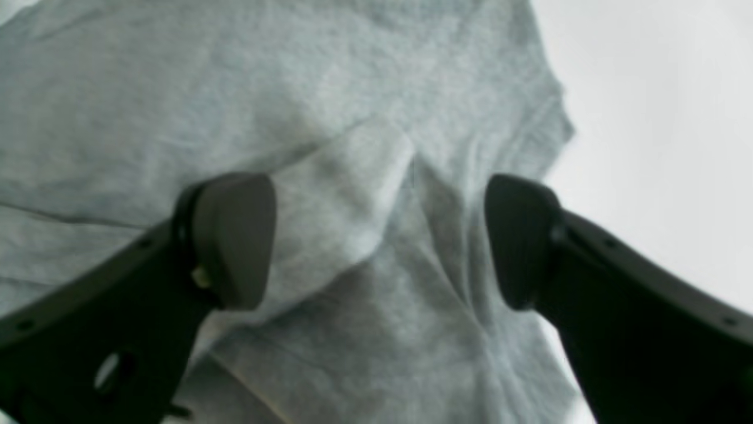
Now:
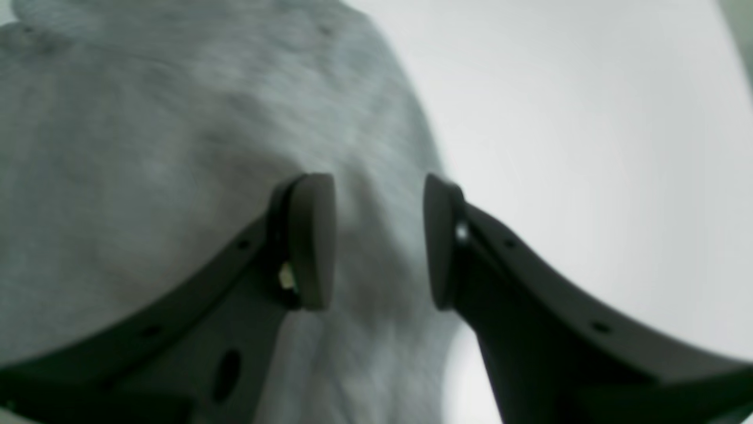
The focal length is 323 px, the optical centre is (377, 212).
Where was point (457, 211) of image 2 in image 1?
on the gripper
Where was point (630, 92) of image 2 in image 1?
out of view
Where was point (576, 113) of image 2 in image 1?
[711, 198]
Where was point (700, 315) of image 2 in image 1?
out of view
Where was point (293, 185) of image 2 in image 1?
on the gripper
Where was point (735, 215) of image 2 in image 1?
out of view
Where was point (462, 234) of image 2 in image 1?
on the gripper
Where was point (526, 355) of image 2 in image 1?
on the gripper
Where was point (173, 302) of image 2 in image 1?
on the gripper
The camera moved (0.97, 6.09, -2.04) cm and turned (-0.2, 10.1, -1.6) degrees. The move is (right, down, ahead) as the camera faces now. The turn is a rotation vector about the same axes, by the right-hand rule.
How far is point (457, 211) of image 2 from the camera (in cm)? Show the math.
Same point in image 1: it moves with the camera, so can't triangulate
Depth ≈ 9.0 cm
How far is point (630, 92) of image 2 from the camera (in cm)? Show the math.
Same point in image 1: out of view, so can't triangulate
Depth ≈ 21.3 cm
